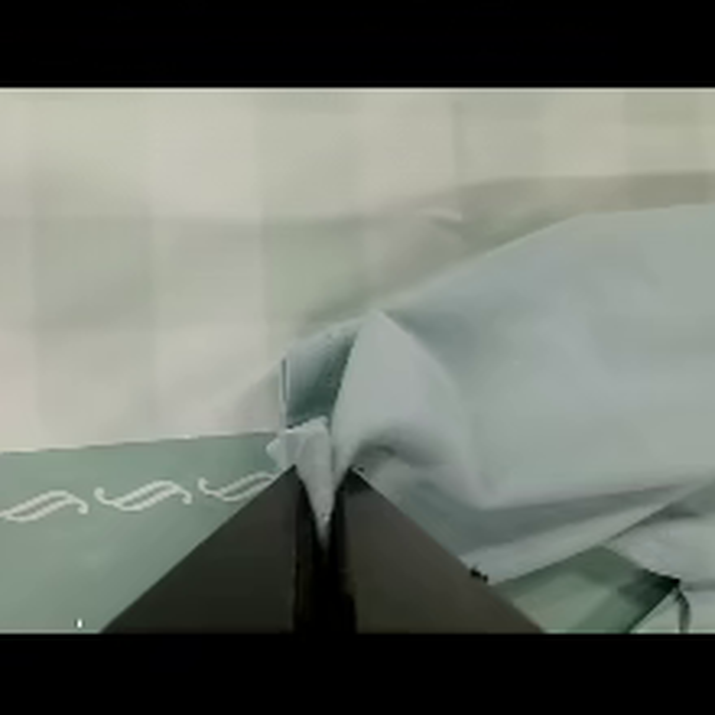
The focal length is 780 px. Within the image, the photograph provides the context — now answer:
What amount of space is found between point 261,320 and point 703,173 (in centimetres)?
20.0

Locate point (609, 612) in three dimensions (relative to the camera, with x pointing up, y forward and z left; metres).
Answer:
(-0.100, 0.306, -0.098)

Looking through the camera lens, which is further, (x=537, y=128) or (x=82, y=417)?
(x=537, y=128)

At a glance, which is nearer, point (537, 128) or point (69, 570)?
point (69, 570)

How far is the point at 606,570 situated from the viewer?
307 mm

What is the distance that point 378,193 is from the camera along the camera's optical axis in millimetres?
292

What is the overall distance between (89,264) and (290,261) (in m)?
0.07

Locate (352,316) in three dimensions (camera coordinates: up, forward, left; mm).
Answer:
(15, 286, 2)

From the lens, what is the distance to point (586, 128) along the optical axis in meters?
0.32

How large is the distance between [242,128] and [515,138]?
108 millimetres

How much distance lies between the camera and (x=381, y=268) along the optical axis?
290 millimetres

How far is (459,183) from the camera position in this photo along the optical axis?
302mm

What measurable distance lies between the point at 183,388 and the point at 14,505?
0.07m

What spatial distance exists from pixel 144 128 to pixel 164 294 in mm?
57

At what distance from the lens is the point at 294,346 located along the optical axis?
0.27 metres

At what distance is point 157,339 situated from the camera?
265 millimetres

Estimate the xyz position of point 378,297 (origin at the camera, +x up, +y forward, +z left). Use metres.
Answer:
(0.022, 0.289, -0.008)

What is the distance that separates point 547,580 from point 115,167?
0.22 m

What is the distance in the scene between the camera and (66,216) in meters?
0.26

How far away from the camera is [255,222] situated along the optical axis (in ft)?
0.91
